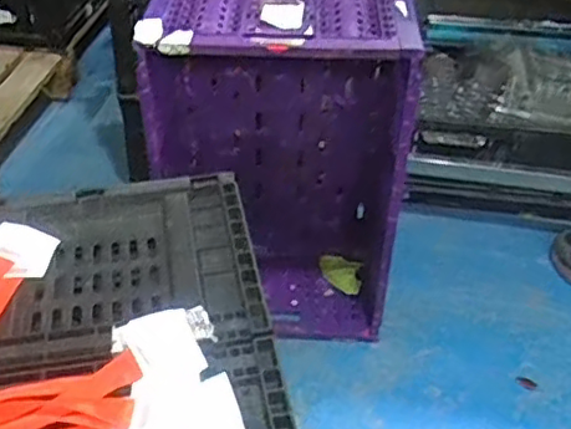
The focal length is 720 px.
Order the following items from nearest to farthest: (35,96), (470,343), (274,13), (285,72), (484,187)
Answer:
(274,13)
(285,72)
(470,343)
(484,187)
(35,96)

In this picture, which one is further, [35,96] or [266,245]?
[35,96]

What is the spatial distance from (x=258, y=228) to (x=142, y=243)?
2.680 ft

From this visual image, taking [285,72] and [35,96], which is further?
[35,96]

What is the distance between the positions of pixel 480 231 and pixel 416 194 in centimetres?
16.1

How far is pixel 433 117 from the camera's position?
1.57 meters

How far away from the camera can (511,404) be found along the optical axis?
4.055ft

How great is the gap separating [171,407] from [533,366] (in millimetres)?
1001

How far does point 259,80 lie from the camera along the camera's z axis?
48.00 inches

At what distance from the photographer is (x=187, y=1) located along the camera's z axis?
3.429 ft

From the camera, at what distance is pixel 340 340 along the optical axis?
1.30 meters

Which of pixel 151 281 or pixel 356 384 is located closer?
pixel 151 281

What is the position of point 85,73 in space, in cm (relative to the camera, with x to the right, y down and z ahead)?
(-56.9, -39.9, 204.1)

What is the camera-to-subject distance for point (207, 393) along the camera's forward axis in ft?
1.53

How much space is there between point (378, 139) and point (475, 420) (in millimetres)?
503

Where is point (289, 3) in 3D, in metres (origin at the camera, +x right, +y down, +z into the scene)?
(0.005, -0.309, 1.061)

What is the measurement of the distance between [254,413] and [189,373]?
51 millimetres

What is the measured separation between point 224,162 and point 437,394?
1.814 ft

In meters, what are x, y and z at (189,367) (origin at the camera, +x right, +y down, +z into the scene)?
(-0.064, 0.102, 0.477)

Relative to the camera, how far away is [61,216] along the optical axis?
61.0cm

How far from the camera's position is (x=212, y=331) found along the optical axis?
51.4cm

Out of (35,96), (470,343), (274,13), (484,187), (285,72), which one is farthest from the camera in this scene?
(35,96)

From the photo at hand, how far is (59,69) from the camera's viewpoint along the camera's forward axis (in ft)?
6.00
